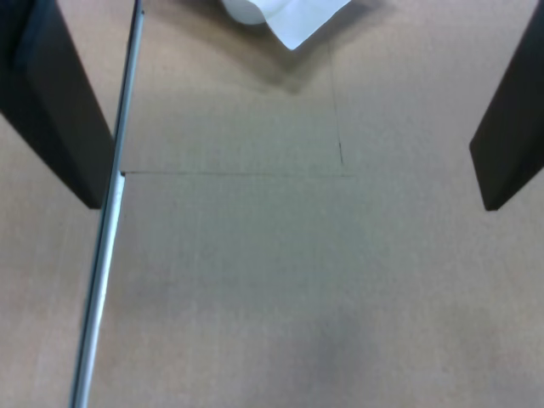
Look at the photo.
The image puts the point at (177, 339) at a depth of 13.9cm.
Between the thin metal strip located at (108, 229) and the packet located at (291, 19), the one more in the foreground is the thin metal strip.
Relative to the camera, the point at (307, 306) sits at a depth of 14.7cm.
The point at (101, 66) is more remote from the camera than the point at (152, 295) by 4.7cm.
